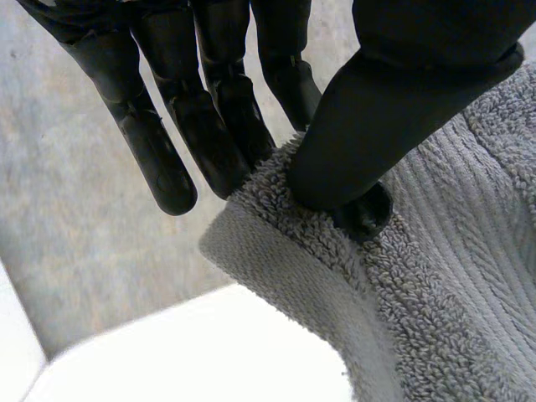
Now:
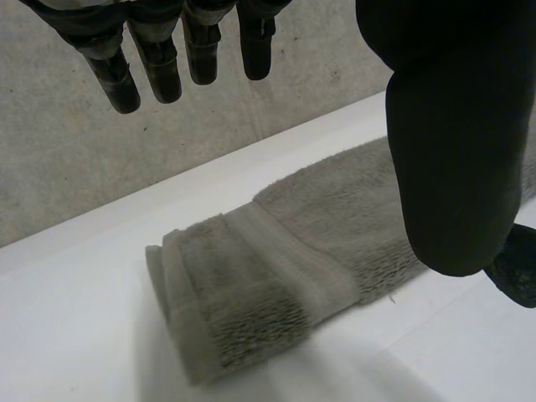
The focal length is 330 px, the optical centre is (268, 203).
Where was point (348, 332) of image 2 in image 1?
out of view
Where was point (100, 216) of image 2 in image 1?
[182, 319]
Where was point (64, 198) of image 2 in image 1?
[148, 293]
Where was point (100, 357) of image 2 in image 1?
out of view
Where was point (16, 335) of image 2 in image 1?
out of view
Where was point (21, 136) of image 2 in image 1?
[122, 235]
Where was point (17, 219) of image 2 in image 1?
[105, 312]
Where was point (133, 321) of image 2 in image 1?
out of view
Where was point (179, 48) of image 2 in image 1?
hidden
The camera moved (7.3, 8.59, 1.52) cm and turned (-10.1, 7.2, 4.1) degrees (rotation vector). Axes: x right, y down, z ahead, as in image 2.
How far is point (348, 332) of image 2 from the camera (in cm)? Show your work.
Same point in image 1: out of view, so can't triangulate
Depth ≈ 25.1 cm
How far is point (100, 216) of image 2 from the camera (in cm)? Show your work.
Same point in image 1: (182, 319)
Lens distortion: small
With the camera's turn undone = (182, 319) rotated by (10.1, -7.2, -4.1) degrees = (148, 267)
Disparity in y = 267 - 216 = 51 px
Pixels from centre = 267 - 203 = 64 px
Depth = (focal length × move down - pixels from centre × move ahead) / disparity = (330 × 8.59 - 64 × 1.52) / 51 = (2834.7 - 97.28) / 51 = 2737.42 / 51 = 53.7 cm
